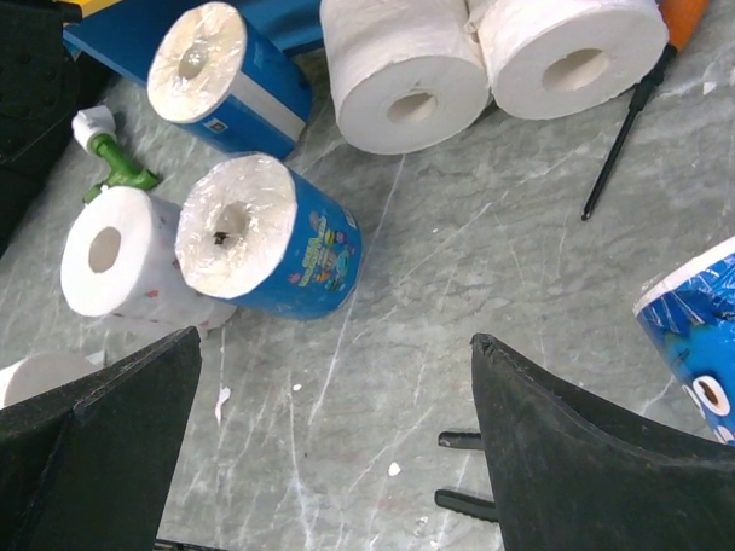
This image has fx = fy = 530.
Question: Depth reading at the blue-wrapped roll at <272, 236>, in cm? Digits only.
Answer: 35.2

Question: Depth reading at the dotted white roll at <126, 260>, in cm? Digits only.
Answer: 40.0

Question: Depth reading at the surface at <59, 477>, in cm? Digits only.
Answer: 7.9

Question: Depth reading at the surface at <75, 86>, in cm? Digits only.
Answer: 27.9

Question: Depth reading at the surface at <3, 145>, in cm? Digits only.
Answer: 26.7

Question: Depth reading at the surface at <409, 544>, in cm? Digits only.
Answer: 36.9

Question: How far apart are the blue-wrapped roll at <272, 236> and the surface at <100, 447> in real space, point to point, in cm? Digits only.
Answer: 26.8

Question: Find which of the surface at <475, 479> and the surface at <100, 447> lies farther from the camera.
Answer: surface at <475, 479>

